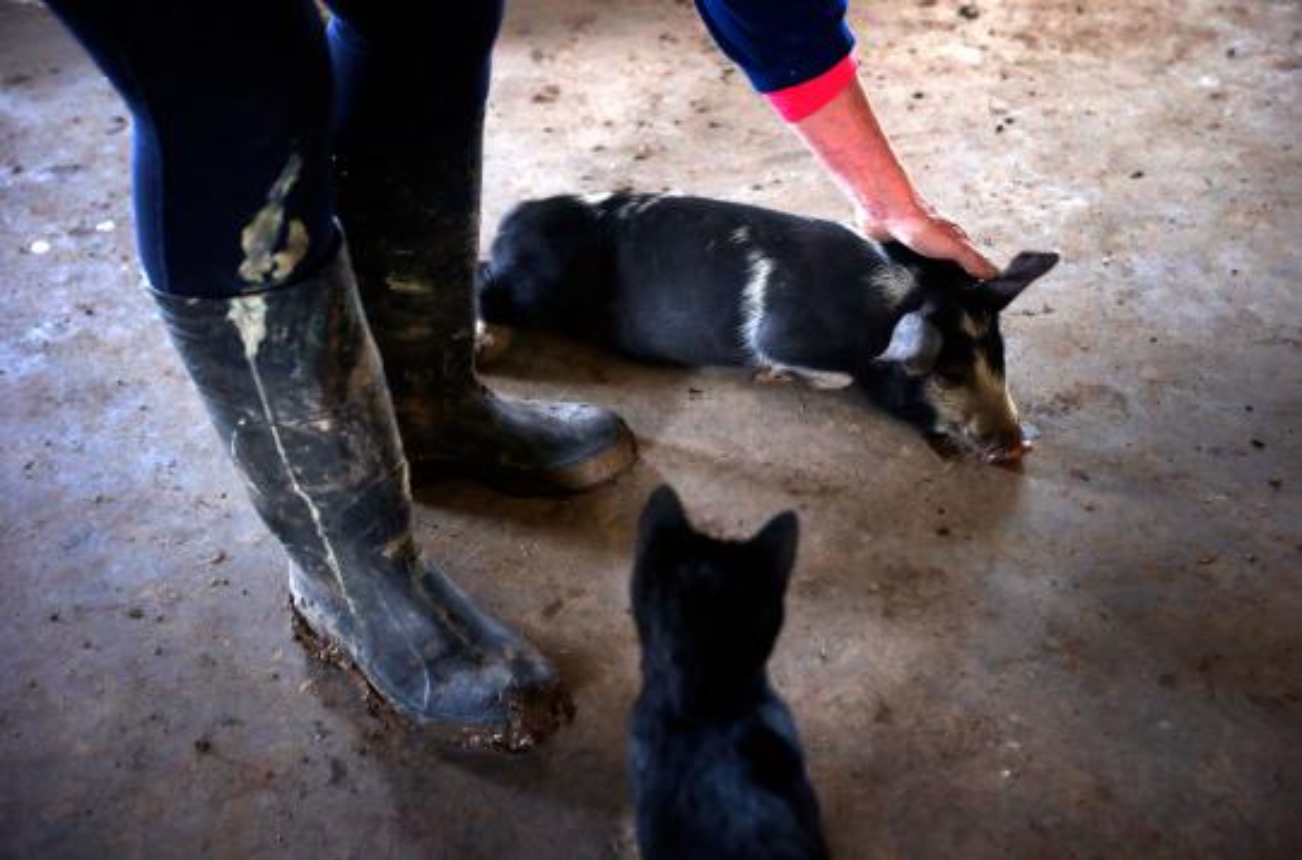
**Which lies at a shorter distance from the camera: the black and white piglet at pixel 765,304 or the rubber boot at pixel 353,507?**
The rubber boot.

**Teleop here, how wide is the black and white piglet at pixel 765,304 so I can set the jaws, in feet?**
0.5 feet.

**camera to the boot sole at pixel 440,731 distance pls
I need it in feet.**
4.5 feet.

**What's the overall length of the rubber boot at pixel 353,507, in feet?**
1.3 feet.

